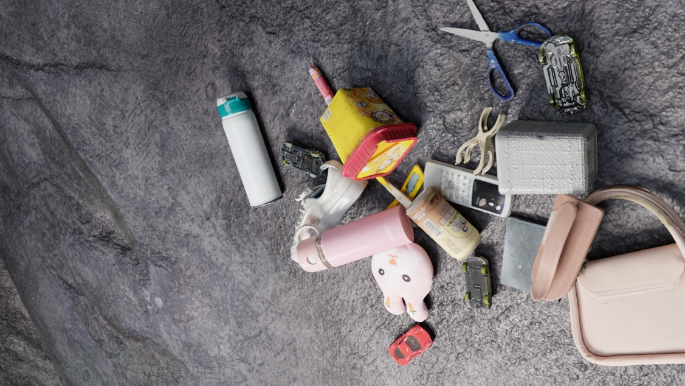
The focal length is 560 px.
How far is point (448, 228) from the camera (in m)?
0.85
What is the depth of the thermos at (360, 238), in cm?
94.6
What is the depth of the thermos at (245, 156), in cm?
109.0
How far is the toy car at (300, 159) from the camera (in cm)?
103.5
